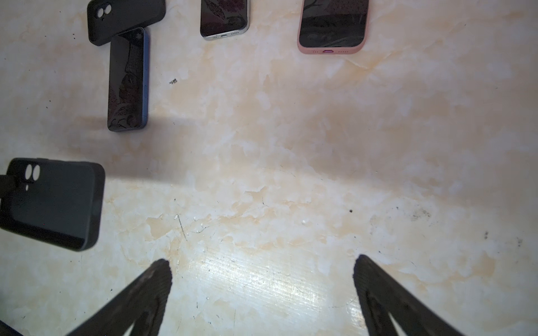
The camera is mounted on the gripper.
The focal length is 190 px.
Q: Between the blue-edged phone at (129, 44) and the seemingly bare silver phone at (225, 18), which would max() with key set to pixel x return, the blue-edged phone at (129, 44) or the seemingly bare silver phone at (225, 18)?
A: The seemingly bare silver phone.
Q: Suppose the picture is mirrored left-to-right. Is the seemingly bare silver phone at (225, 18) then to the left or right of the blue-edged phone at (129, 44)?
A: Left.
